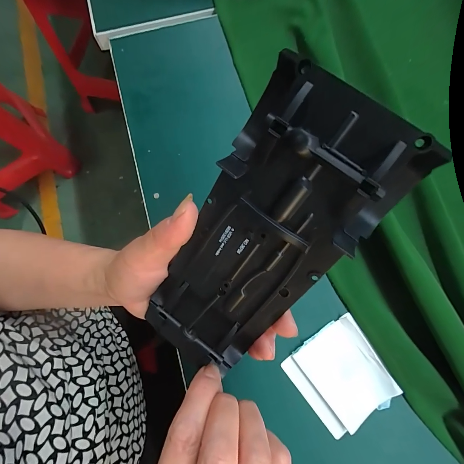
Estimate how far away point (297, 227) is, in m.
0.12
